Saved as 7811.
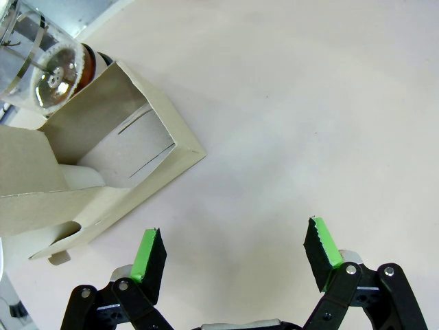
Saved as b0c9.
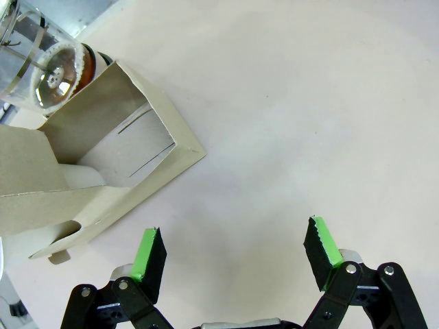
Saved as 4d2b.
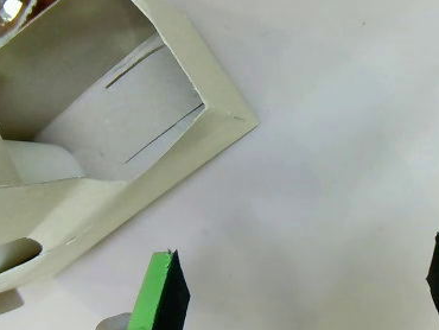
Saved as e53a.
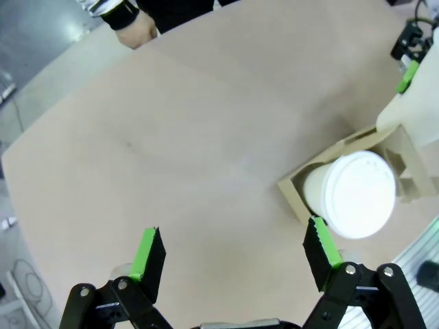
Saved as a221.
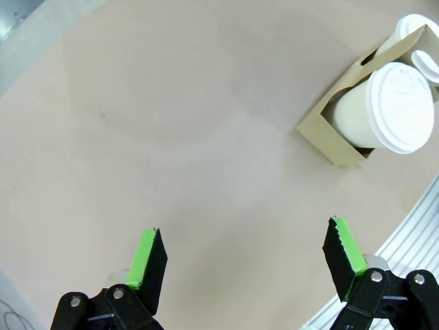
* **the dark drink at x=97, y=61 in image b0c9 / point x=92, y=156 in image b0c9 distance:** 110 millimeters
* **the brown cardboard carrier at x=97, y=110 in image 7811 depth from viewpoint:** 202 millimeters
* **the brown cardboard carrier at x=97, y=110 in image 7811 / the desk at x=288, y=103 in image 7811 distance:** 182 millimeters
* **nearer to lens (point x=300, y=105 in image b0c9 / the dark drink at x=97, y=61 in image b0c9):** the dark drink at x=97, y=61 in image b0c9
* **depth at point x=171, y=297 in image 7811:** 240 millimeters
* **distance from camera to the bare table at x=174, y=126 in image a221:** 388 millimeters
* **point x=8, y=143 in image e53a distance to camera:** 1391 millimeters
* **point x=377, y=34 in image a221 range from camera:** 414 millimeters
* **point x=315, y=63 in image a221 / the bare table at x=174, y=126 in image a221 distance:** 238 millimeters
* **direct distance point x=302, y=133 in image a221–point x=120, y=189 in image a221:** 270 millimeters
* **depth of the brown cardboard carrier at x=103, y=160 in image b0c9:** 257 millimeters
